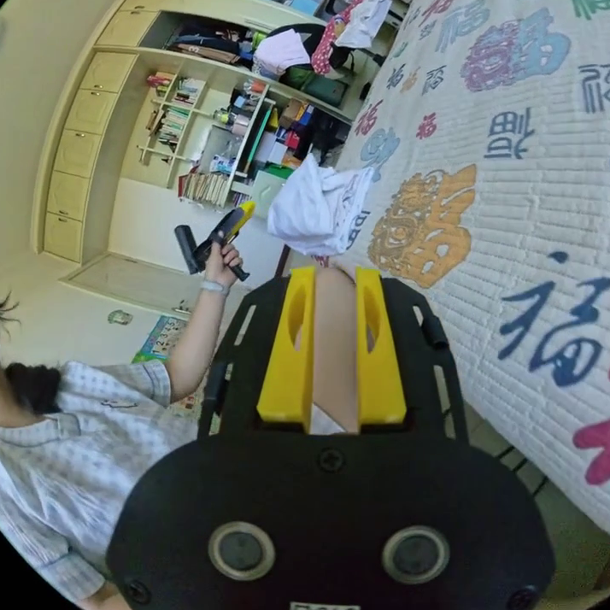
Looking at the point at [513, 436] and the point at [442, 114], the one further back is the point at [442, 114].
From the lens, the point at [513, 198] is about 13.2 centimeters away.
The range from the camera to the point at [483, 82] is 14.5 centimeters.
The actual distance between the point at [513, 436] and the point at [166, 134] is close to 256.5 centimeters.
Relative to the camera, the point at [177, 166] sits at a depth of 181.1 centimeters.
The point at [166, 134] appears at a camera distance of 159.3 centimeters.
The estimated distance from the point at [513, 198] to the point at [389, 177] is 22.3 centimeters.
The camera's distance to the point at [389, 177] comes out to 31.9 centimeters.
